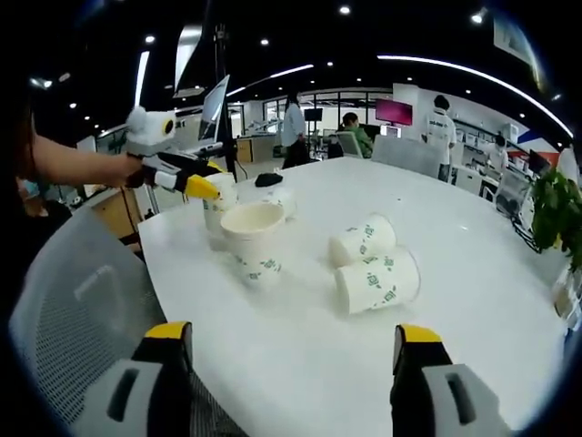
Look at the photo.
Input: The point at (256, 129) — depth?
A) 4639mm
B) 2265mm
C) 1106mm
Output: A
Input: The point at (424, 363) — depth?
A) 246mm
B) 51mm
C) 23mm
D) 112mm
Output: B
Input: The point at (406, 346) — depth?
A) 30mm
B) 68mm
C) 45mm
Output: B
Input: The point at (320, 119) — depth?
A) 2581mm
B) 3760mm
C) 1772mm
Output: B
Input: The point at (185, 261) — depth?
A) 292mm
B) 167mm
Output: A
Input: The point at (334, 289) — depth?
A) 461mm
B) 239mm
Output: B
